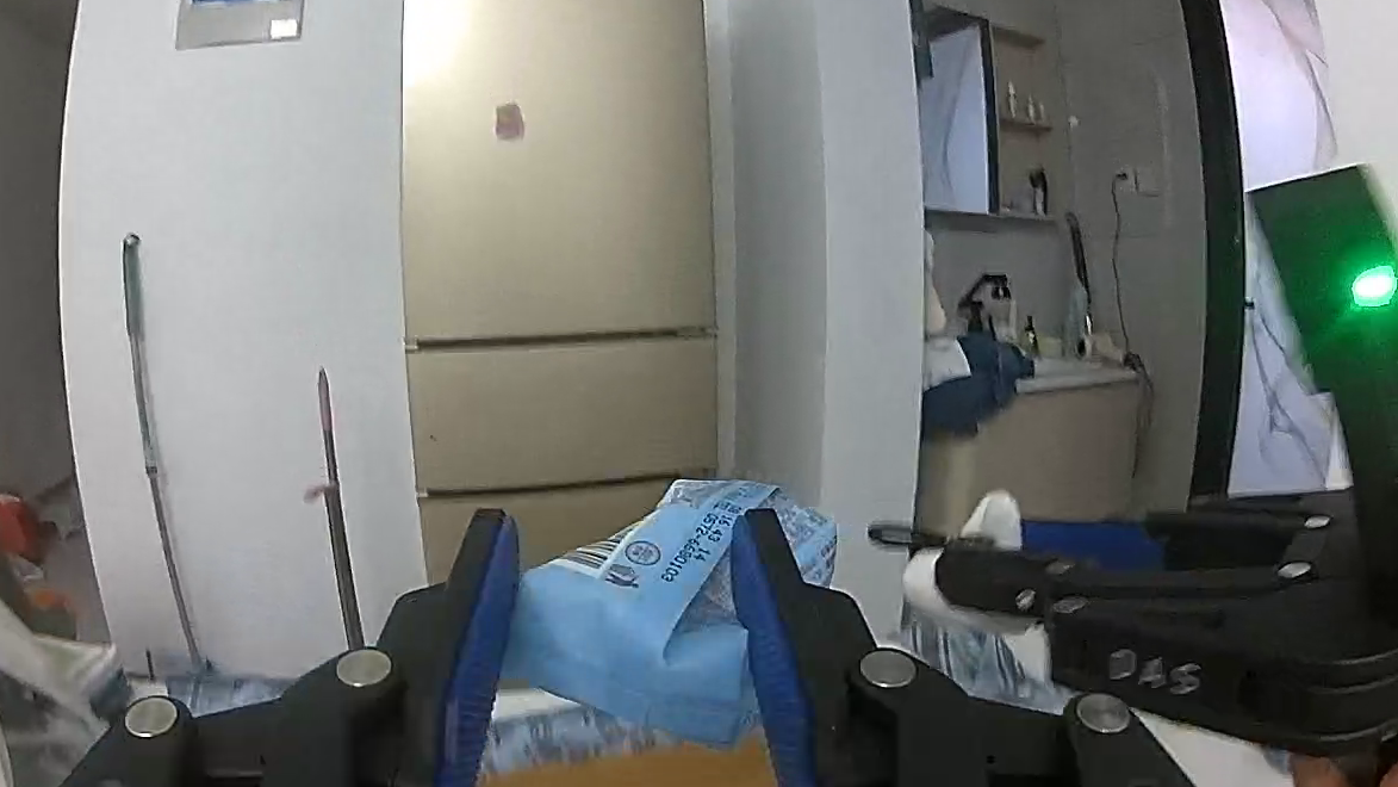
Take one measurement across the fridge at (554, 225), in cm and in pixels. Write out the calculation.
Physical span: about 51.0 cm
Edges: (403, 230), (712, 221)
Apparent span = sqrt((712 - 403)^2 + (230 - 221)^2) = 309 px
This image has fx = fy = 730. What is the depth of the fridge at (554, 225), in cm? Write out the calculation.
Distance from the camera = focal length * physical span / apparent span = 730 * 51.0 / 309 = 120.5 cm
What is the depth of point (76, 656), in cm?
43.5
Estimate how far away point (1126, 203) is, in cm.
183.1
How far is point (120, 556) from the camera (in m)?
1.466
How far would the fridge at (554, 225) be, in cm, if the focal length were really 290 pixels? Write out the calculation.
Distance from the camera = focal length * physical span / apparent span = 290 * 51.0 / 309 = 47.9 cm
